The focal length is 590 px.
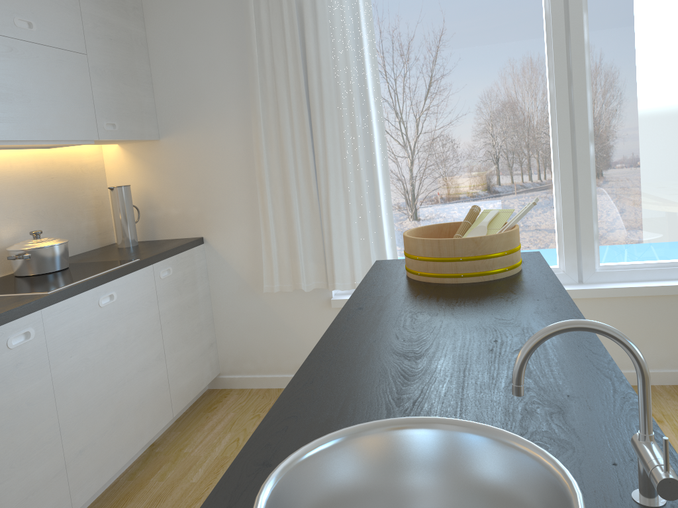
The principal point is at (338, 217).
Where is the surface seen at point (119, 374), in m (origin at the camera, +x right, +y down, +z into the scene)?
(-0.97, 0.70, 2.60)

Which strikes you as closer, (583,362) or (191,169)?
(583,362)

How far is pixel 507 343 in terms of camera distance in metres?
1.22

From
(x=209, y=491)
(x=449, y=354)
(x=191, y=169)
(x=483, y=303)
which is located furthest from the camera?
(x=191, y=169)

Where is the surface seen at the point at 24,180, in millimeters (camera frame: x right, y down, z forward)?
(-1572, -181, 2926)

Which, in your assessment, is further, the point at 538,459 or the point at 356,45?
the point at 356,45

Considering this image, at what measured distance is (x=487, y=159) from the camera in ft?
10.5

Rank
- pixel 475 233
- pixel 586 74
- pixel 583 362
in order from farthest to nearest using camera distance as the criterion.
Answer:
pixel 586 74, pixel 475 233, pixel 583 362

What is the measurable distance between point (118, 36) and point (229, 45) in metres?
0.59

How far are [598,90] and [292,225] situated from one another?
1771mm

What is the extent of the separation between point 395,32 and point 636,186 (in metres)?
1.52

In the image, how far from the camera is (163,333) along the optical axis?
299 cm

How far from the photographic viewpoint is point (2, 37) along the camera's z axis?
7.67 ft

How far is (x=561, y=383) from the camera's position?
39.5 inches

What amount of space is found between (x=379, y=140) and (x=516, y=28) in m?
0.92

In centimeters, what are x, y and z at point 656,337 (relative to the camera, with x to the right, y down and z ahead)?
(166, 63, 306)

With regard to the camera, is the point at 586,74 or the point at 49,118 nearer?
the point at 49,118

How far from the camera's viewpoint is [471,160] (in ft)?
10.6

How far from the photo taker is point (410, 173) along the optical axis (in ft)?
10.8

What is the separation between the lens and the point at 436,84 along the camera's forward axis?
321 cm

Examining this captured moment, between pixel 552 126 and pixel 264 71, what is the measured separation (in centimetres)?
158

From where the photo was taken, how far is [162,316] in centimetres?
299

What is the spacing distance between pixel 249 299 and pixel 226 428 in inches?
29.8
